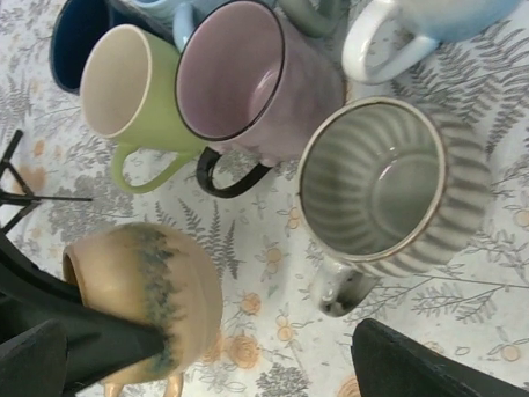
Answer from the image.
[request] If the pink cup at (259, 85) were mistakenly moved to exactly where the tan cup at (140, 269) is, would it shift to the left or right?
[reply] left
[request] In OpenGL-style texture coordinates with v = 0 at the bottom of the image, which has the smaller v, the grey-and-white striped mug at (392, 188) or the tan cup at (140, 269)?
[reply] the tan cup
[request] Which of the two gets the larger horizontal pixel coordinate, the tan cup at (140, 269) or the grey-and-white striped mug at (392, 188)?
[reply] the grey-and-white striped mug
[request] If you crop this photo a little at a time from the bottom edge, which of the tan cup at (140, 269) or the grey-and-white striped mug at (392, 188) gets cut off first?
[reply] the tan cup
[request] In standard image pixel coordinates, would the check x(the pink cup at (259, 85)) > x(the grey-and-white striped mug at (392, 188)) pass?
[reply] no
